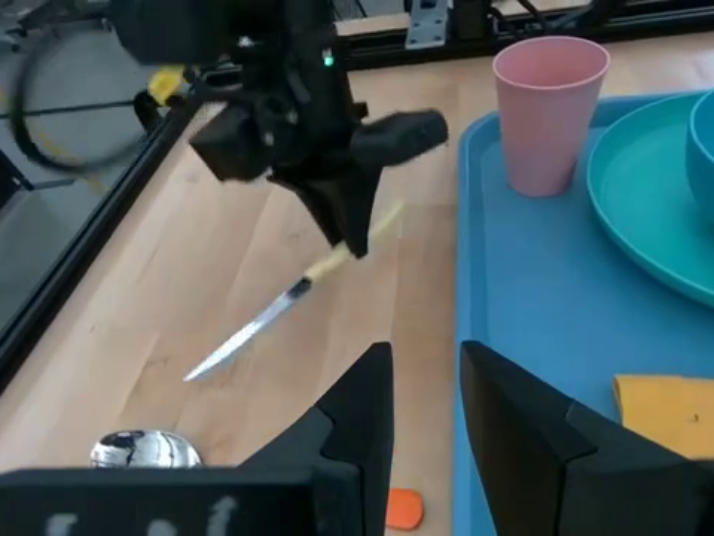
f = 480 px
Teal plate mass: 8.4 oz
Does the spot at [139, 448] fall at a range of less than 72 centimeters from the camera?
Yes
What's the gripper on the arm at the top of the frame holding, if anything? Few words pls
a knife, by its handle
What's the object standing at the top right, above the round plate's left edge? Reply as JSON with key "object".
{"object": "pink cup"}
What's nearer the camera in this picture, pixel [597, 32] or the knife at [256, 319]?
The knife at [256, 319]
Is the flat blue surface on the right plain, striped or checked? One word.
Plain
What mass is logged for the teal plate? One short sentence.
The teal plate's logged mass is 8.4 oz.
